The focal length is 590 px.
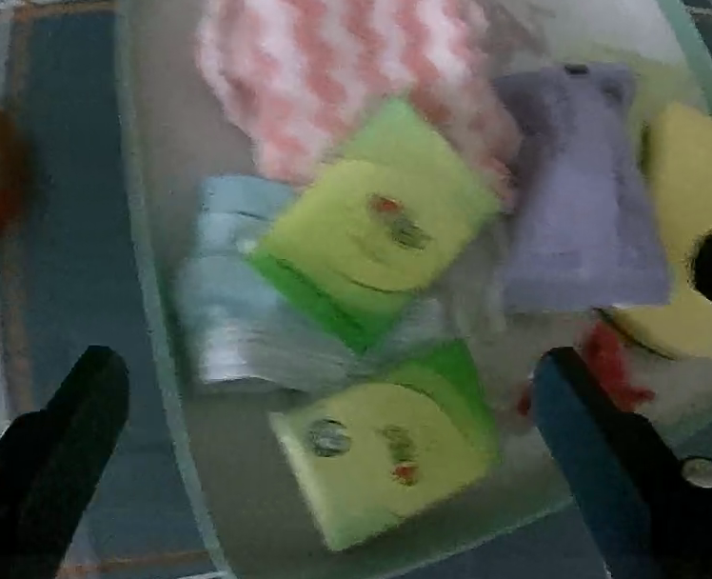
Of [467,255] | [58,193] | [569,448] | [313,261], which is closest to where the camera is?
[569,448]

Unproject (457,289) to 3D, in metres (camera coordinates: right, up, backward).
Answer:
(0.036, -0.001, -0.205)

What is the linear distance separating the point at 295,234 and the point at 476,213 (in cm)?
5.4

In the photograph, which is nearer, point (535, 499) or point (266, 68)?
point (266, 68)

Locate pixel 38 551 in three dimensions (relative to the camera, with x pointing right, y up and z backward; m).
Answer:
(-0.043, -0.039, -0.068)

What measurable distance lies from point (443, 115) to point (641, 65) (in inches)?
4.92

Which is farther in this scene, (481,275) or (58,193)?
(481,275)

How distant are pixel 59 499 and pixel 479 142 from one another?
6.28 inches

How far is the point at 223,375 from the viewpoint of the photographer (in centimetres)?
15.7

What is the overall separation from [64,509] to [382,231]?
108 mm

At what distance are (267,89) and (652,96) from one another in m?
0.176

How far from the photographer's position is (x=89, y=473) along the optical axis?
9.0cm

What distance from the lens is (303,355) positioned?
16.8 cm

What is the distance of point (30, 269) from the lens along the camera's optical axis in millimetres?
172

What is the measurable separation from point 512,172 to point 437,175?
0.061 metres

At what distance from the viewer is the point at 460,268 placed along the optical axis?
20.6 cm

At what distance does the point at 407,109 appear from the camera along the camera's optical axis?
0.506ft

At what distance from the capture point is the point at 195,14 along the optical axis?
8.13 inches

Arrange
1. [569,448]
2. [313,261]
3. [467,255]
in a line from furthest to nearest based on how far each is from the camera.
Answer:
[467,255] > [313,261] > [569,448]

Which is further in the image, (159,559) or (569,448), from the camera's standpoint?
(159,559)

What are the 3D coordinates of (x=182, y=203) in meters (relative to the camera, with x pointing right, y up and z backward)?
(-0.058, 0.028, -0.190)

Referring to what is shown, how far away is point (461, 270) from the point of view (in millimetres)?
207

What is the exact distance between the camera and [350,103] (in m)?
0.169
